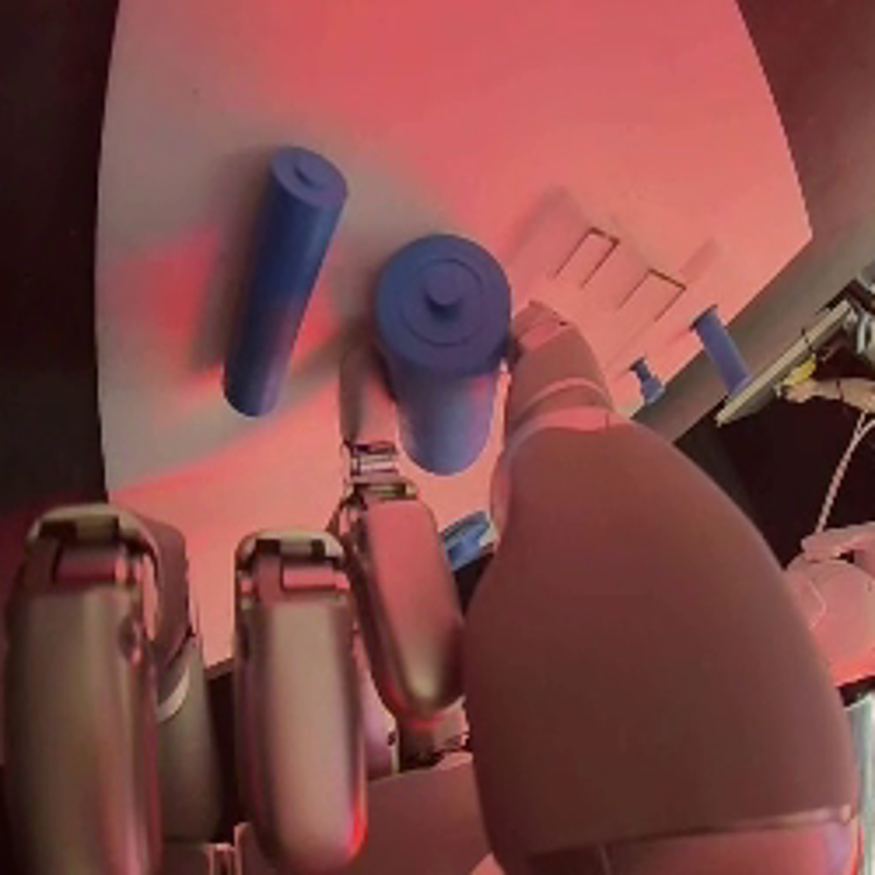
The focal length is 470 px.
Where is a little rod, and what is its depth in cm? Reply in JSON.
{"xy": [281, 281], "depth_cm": 7.7}
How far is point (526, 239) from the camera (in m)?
0.13
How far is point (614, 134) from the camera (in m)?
0.11
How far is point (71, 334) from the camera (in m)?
0.07
